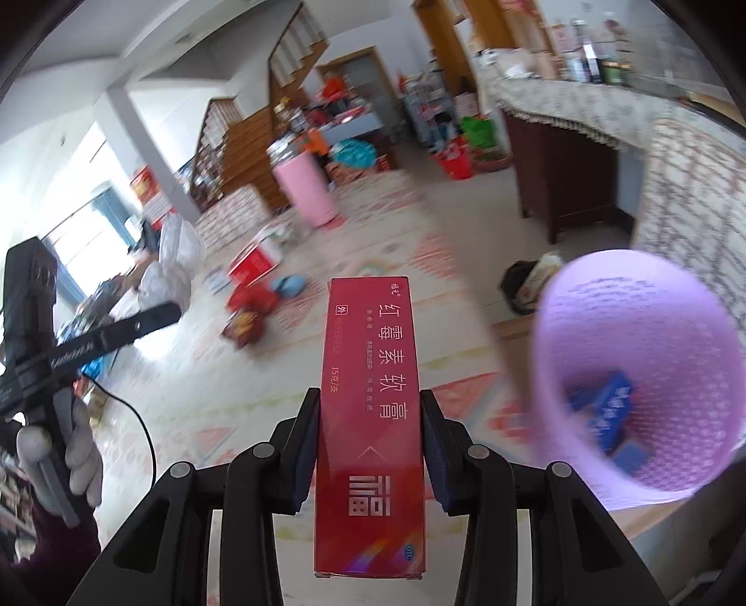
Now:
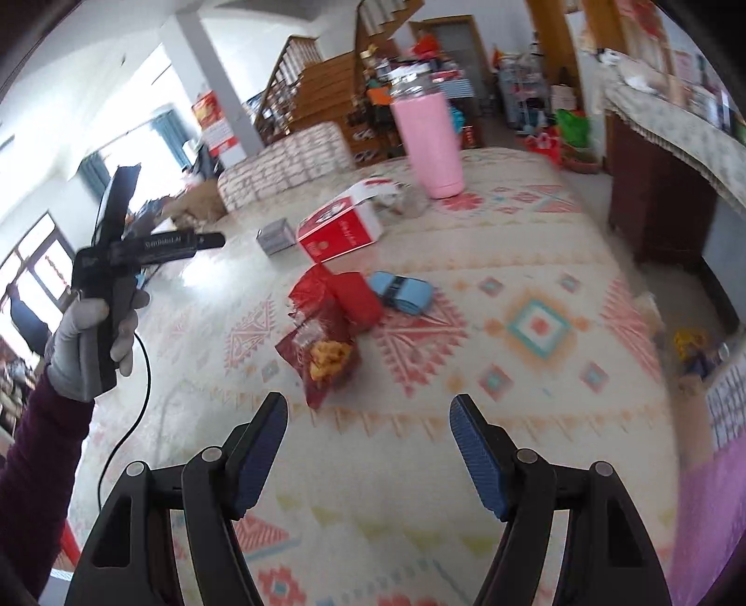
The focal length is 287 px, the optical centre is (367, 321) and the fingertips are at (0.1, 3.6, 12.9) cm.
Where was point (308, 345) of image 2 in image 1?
[233, 321]
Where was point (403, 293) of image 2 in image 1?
[286, 285]
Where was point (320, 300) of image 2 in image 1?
[242, 302]
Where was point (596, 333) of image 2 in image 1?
[403, 268]
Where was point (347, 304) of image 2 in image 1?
[257, 299]
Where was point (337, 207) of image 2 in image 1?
[249, 248]
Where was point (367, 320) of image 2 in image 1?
[269, 305]
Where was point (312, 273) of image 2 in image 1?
[238, 290]
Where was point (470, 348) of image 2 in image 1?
[324, 300]
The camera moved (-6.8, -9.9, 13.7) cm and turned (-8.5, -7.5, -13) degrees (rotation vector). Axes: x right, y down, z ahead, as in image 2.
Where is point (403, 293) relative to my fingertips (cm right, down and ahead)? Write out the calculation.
Same point in image 1: (286, 285)
Lens distortion: small
Corrected for the turn = (286, 285) rotated by (8.5, 7.5, 13) degrees = (338, 229)
Parallax in x = 338 − 403 = -65 px
Pixels from centre = 338 − 367 = -29 px
Depth = (focal length × move right − pixels from centre × move ahead) / parallax = (287 × (-6.8) − (-29) × 13.7) / (-65) = (-1951.6 − (-397.3)) / (-65) = -1554.3 / (-65) = 23.9 cm
Right of the camera = (x − centre x) × depth / focal length = (403 − 367) × 23.9 / 287 = 3.0 cm
Down from the camera = (y − centre y) × depth / focal length = (293 − 321) × 23.9 / 287 = -2.3 cm
Offset = (right, down, depth) − fingertips = (3.0, -2.3, 23.9) − (0.1, 3.6, 12.9) = (2.9, -5.9, 11.0) cm
If I closed now, would that point be between the fingertips? no
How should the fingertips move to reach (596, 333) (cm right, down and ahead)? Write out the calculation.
Same point in image 1: (403, 268)
Lens distortion: too large to triangulate
Depth by eye ≈ 16.1 cm
Right of the camera ≈ 16.8 cm
Down from the camera ≈ 0.9 cm
Offset = (right, down, depth) − fingertips = (16.8, 0.9, 16.1) − (0.1, 3.6, 12.9) = (16.7, -2.7, 3.2) cm
If I closed now, would that point be between the fingertips? no
